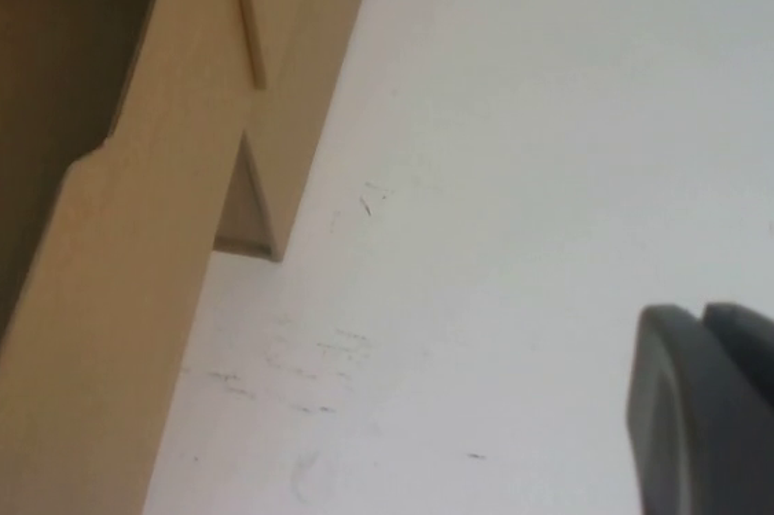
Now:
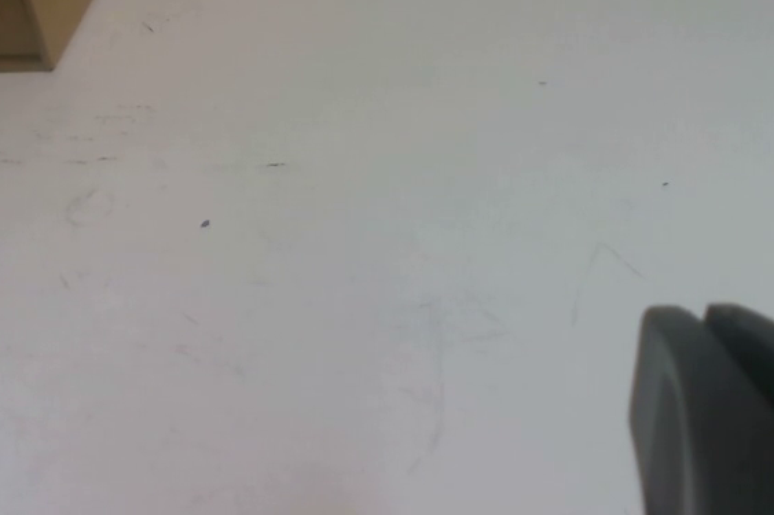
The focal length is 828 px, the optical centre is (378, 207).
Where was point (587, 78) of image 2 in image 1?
out of view
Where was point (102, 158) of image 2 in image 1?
[323, 408]
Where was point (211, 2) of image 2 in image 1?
[426, 176]
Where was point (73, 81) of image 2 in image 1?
[298, 282]
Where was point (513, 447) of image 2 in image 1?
out of view
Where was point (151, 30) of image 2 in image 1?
[369, 214]
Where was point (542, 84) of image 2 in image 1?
hidden
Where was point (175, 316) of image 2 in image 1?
out of view
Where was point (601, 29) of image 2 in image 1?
out of view
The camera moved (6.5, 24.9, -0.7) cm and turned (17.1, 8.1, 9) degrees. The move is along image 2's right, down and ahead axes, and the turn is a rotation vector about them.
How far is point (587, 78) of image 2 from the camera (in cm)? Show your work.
Same point in image 1: out of view, so can't triangulate
Depth ≈ 40.8 cm
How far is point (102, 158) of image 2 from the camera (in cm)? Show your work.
Same point in image 1: (323, 408)
Lens distortion: small
Corrected for the turn = (323, 408) rotated by (-17.1, -8.1, -9) degrees = (247, 723)
Disparity in y = 723 - 158 = 565 px
Pixels from centre = 723 - 207 = 516 px
Depth = (focal length × move down - pixels from centre × move ahead) / disparity = (828 × 24.9 - 516 × (-0.7)) / 565 = (20617.2 - (-361.2)) / 565 = 20978.4 / 565 = 37.1 cm
